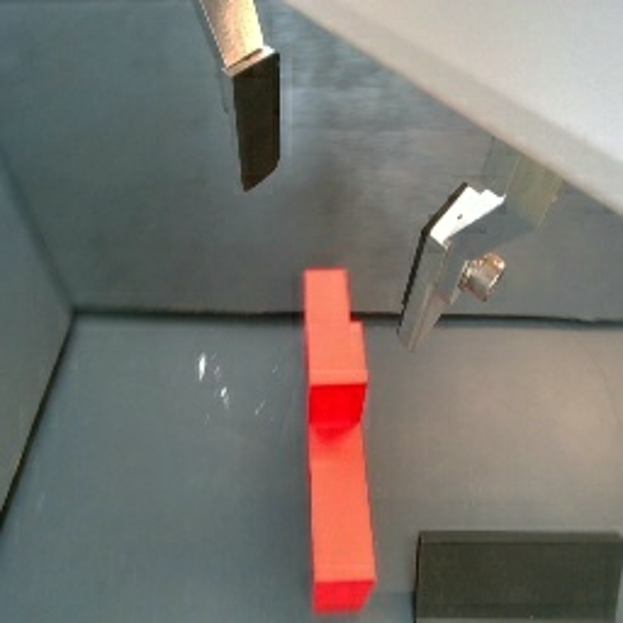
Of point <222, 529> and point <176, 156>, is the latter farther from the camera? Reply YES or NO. YES
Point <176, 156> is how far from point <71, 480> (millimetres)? 205
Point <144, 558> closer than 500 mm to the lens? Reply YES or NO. YES
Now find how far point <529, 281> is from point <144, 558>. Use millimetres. 345
